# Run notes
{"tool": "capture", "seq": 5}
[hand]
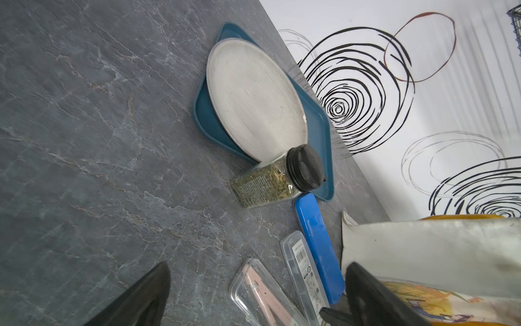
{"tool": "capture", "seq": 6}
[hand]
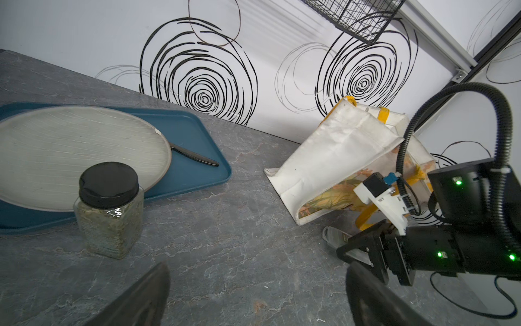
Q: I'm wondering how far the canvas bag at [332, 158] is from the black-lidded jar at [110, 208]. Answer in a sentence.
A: I'd say 320 mm.
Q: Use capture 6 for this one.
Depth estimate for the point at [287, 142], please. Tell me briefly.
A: Somewhere near 612 mm.
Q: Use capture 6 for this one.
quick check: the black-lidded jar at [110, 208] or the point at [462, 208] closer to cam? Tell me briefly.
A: Closer: the black-lidded jar at [110, 208]
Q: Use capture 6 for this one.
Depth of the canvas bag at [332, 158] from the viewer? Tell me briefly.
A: 332 mm.
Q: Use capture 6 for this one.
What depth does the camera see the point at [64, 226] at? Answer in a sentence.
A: That's 210 mm.
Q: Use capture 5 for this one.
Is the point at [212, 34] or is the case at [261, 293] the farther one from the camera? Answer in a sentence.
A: That's the point at [212, 34].
